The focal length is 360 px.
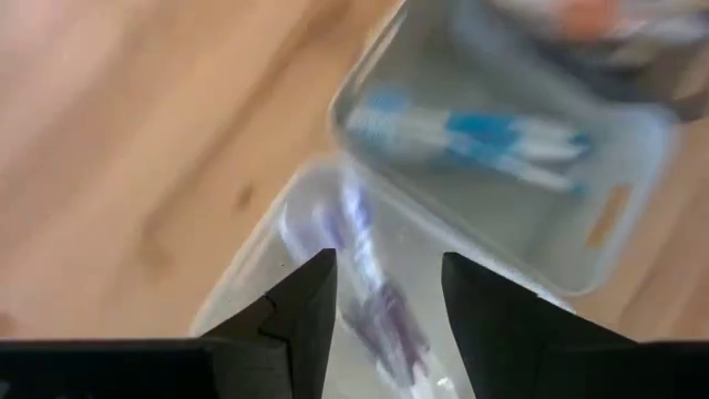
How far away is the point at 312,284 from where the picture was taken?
81 mm

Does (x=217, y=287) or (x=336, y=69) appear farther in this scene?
(x=336, y=69)

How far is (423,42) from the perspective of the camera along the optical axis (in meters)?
0.283

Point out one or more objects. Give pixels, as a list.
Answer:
- purple toothbrushes [382, 316]

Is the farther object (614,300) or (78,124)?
(614,300)

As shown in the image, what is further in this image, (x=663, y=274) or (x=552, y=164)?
(x=663, y=274)

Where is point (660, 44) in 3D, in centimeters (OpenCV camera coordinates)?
(23.6, -12.3, 27.7)

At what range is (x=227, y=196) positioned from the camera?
0.889 feet

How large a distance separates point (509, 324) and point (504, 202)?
0.789ft

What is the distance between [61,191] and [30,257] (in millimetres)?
51

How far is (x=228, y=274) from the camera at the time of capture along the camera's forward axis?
265mm

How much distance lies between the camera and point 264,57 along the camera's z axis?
0.284 metres

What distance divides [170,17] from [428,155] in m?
0.229

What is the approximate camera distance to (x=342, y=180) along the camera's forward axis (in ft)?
0.670

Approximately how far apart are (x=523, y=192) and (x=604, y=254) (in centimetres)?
8.5

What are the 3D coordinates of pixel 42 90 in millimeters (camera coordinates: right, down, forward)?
(-233, -83, 263)

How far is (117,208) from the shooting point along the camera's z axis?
261 mm

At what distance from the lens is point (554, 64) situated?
25.1 cm
